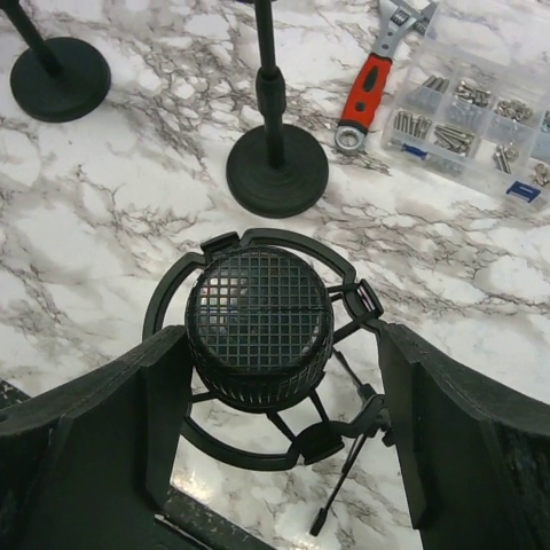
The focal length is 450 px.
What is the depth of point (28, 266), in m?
0.46
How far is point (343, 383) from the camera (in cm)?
42.7
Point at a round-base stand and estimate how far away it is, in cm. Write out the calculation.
Location: (280, 194)
Endpoints: (227, 171), (328, 171)
Apparent size = 328 − 227 = 101 px
Real size ≈ 10.7 cm
Depth = focal length × real size ÷ apparent size = 450 × 10.7 ÷ 101 = 47.7 cm
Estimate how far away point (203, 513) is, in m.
0.39
